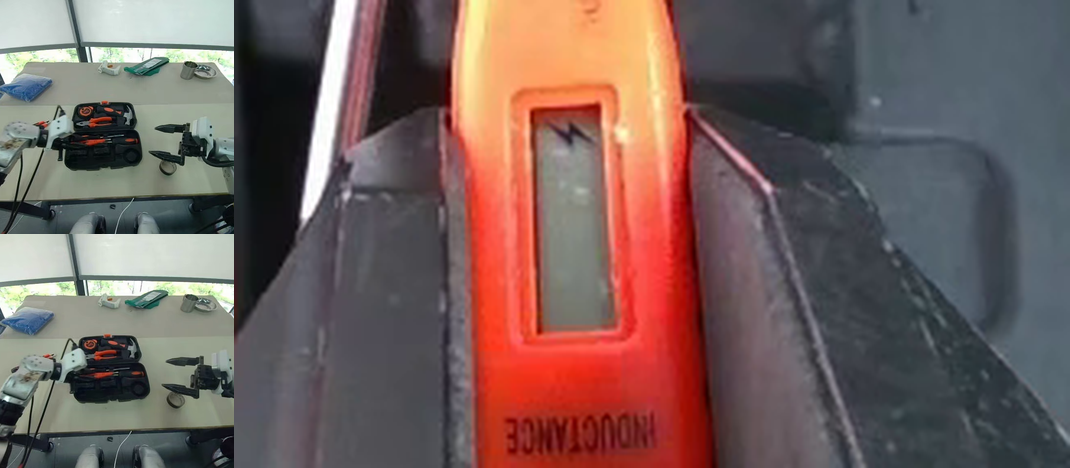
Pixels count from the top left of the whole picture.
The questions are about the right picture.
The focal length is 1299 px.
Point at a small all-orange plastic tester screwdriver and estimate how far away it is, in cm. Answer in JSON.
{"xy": [567, 280], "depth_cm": 8.5}
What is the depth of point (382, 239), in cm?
7.8
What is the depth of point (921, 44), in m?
0.123
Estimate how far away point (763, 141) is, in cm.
8.9
